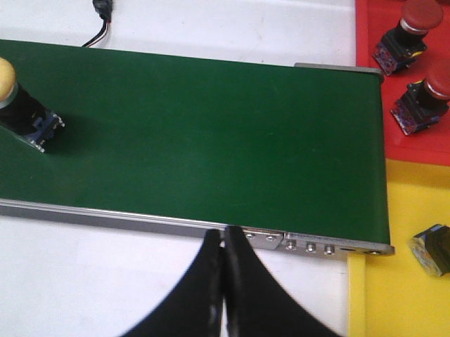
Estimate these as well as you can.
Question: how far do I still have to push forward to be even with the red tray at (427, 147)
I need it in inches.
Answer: 9.2 in.

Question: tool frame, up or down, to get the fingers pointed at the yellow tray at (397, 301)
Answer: Down.

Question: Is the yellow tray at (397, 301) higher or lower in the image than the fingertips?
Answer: Lower.

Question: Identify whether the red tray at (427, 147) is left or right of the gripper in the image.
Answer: Right.

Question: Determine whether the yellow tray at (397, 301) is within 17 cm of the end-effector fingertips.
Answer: Nope.

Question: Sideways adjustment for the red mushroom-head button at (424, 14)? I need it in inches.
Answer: Right by 7.1 in.

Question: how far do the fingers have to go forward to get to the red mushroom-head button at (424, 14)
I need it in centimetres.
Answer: 24.9 cm.

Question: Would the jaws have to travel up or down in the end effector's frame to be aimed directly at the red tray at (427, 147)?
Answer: Down.

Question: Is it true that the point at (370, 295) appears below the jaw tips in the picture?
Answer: Yep.

